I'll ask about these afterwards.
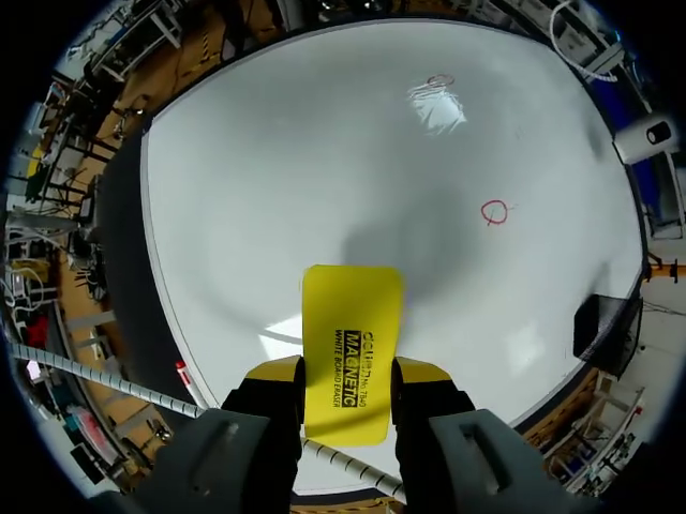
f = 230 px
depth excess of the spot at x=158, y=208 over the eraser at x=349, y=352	8.1 centimeters.
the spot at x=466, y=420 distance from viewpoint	5.2 centimeters.
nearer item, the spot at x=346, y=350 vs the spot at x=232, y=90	The spot at x=346, y=350.
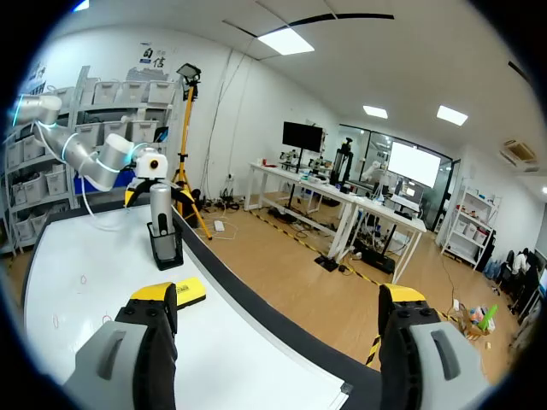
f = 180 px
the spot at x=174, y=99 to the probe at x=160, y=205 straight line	230.7 centimeters.
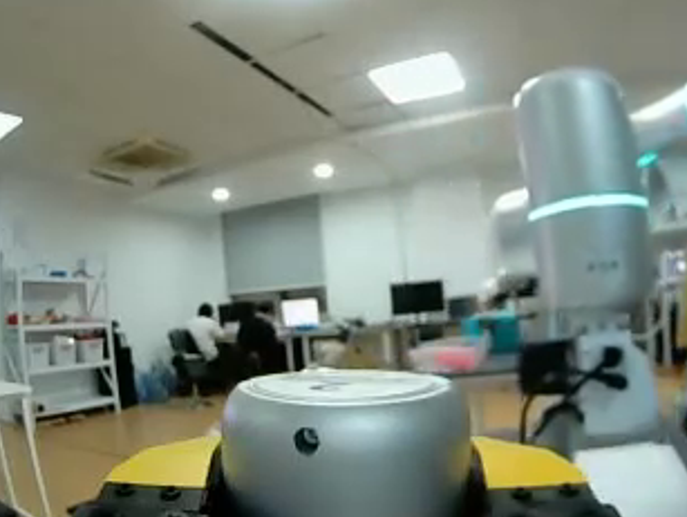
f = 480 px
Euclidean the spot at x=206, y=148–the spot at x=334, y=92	151.0 centimeters.
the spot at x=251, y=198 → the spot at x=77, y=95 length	296.9 centimeters.
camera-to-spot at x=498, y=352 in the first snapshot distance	17.8 centimeters.
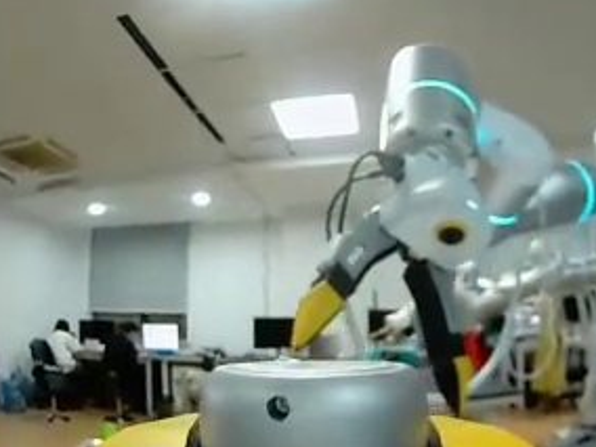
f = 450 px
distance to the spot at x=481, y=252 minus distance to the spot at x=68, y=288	-486.5 centimeters.
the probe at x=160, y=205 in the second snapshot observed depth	31.8 centimeters.
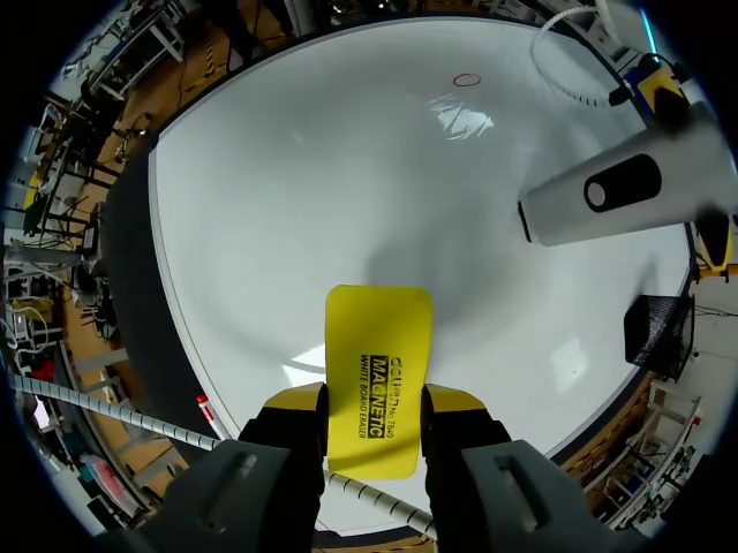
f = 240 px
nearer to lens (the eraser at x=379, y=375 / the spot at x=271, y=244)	The eraser at x=379, y=375.
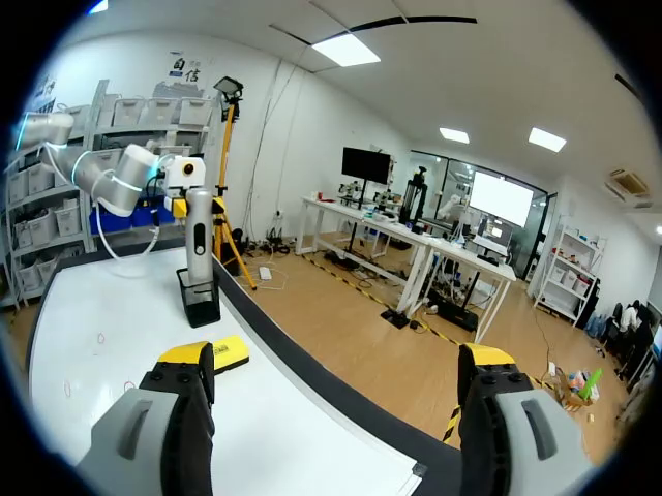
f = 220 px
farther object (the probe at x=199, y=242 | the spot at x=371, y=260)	The spot at x=371, y=260.
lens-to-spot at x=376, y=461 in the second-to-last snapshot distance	10.2 centimeters.
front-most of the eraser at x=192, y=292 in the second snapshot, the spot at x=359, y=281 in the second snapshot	The eraser at x=192, y=292 in the second snapshot.
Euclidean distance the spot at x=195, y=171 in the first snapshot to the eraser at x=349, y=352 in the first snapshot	22.8 centimeters.
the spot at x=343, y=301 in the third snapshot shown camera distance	551.2 centimeters.
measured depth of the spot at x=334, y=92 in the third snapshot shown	349.9 centimeters.
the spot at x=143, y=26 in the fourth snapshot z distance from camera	226.2 centimeters.
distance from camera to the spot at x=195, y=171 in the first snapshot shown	18.4 centimeters.
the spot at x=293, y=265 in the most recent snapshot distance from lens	248.9 centimeters.
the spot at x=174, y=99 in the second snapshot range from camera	175.3 centimeters.
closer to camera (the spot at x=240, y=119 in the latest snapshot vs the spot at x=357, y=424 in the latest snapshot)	The spot at x=357, y=424 in the latest snapshot.
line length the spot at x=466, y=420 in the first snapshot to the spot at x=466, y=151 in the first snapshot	21.5 centimeters.
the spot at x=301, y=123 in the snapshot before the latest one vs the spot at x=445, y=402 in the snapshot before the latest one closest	The spot at x=445, y=402 in the snapshot before the latest one.
